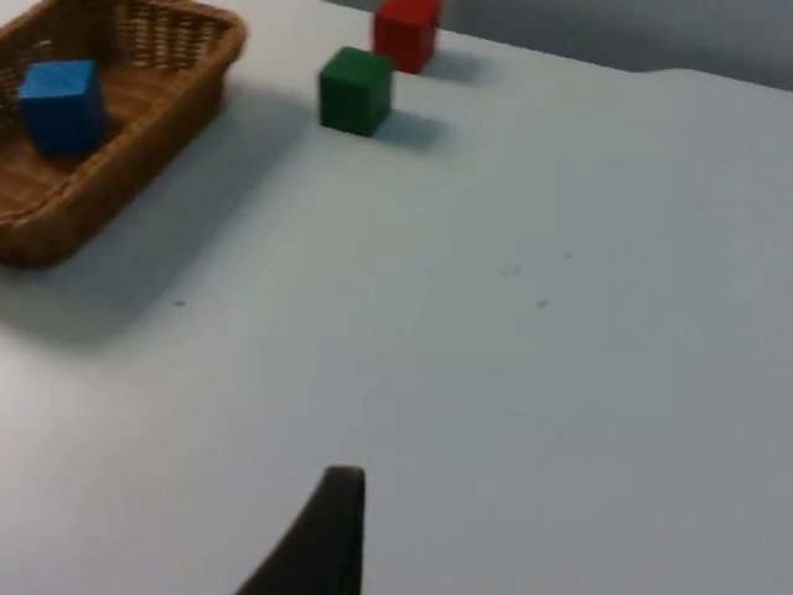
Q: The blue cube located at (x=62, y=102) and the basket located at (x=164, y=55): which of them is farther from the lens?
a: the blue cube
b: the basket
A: b
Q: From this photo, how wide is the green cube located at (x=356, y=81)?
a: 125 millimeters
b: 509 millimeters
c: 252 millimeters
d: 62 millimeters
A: d
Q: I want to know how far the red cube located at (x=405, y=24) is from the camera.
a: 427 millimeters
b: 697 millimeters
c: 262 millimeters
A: b
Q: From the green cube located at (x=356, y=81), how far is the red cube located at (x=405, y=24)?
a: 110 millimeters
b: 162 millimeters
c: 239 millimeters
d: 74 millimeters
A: a
